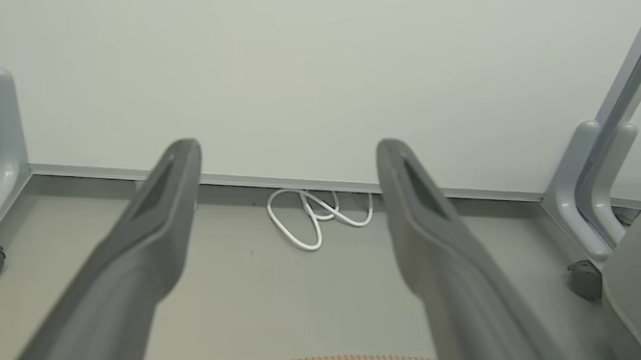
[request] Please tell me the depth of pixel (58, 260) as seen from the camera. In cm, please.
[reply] It's roughly 69.7 cm from the lens.
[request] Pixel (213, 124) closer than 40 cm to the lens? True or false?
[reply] False
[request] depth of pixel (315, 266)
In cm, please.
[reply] Depth: 78.1 cm.
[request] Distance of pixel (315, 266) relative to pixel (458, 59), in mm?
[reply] About 398 mm.
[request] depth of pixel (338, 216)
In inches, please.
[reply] Around 34.6 in.
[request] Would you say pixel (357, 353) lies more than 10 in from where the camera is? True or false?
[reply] True
